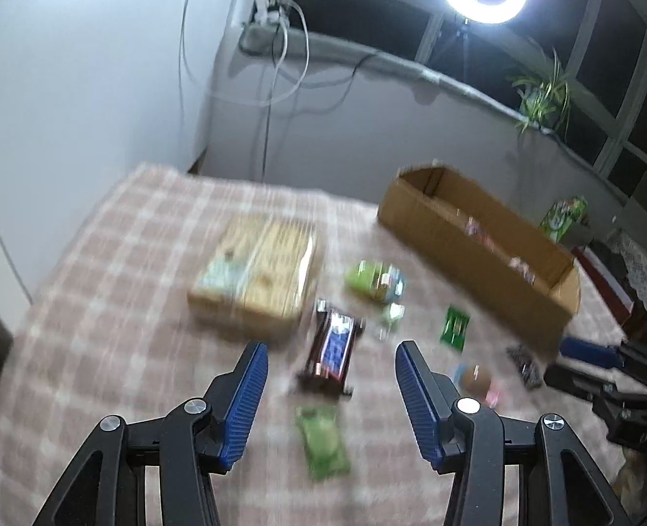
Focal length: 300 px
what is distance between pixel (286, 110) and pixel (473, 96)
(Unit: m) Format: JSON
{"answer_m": 0.469}

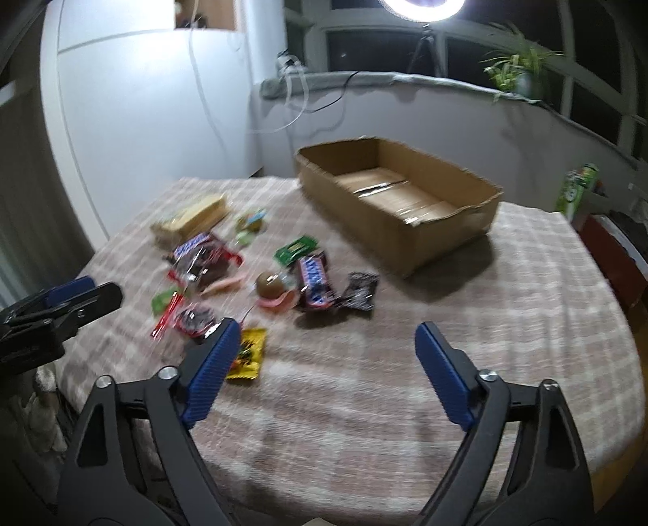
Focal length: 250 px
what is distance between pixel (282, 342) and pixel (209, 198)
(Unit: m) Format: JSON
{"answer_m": 0.242}

